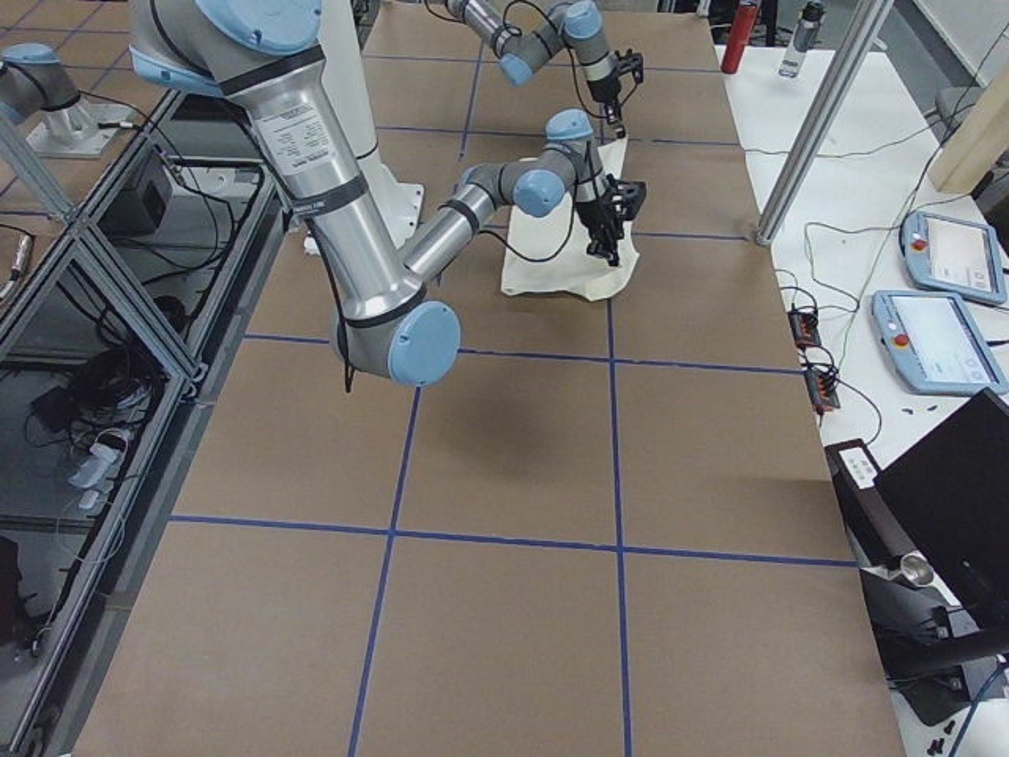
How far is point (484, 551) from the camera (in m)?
1.005
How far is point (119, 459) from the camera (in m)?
1.872
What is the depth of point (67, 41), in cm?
206.1
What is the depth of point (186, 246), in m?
2.458
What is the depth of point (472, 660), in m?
0.909
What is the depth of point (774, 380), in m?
1.214
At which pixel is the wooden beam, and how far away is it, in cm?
(979, 141), 158.2 cm
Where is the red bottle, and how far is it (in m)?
(741, 29), 1.973 m
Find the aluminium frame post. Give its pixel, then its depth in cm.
(822, 130), 116.4 cm
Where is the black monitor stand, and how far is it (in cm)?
(929, 530), 92.5 cm
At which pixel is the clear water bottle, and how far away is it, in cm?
(804, 33), 197.0 cm
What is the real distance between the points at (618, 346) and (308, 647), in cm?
81.6
